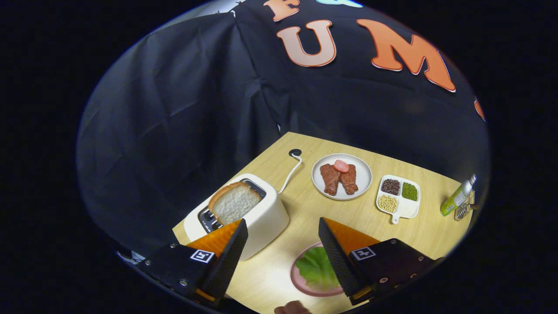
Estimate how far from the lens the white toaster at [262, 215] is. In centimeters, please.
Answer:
22.5 centimeters.
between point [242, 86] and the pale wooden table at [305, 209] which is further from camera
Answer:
Point [242, 86].
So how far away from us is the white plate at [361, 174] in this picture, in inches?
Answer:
16.8 inches.
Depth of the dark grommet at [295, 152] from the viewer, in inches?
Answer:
23.9 inches.
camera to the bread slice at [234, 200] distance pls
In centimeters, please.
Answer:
21.6 centimeters.
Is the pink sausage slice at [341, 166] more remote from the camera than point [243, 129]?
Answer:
No.
